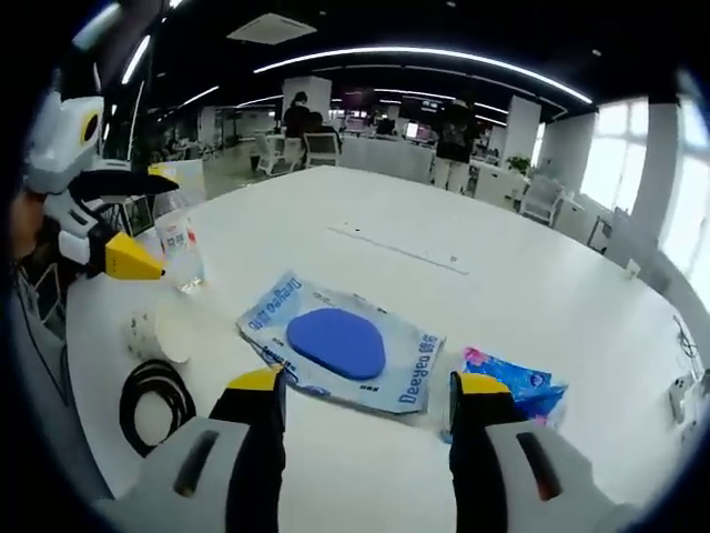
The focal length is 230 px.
<question>Checking: how far is the blue-disc packet located at [340, 344] from my camera right now? (in centimeters) Reply in plain English.</question>
<answer>Roughly 23.2 cm from the viewpoint.</answer>
<question>I need the depth offset of the spot at [531, 153] relative to the spot at [411, 455], please. (in centimeters) Reply in plain English.</question>
<answer>The spot at [531, 153] sits 357.4 cm further back.</answer>
<question>How far is the spot at [531, 153] to the blue-disc packet located at [340, 344]? (in centimeters) Reply in plain English.</question>
<answer>The distance is about 572.5 cm.</answer>
<question>Would the spot at [535, 269] be more than 71 cm from the camera in this shot?</question>
<answer>no</answer>
<question>If I'm looking through this camera, how far away is the spot at [543, 319]? (in centimeters) Reply in plain English.</question>
<answer>It's roughly 29.9 cm from the lens.</answer>
<question>For this photo, is the spot at [332, 446] or the spot at [393, 89] closer to the camera? Reply in plain English.</question>
<answer>The spot at [332, 446] is nearer the lens.</answer>
<question>For this image, determine the depth of the spot at [387, 381]. (in centimeters) Reply in plain English.</question>
<answer>Close to 20.5 cm.</answer>
<question>Measure the spot at [393, 89] to the spot at [332, 446], straight line. (in centimeters) Reply in plain English.</question>
<answer>Best guess: 578.5 cm.</answer>
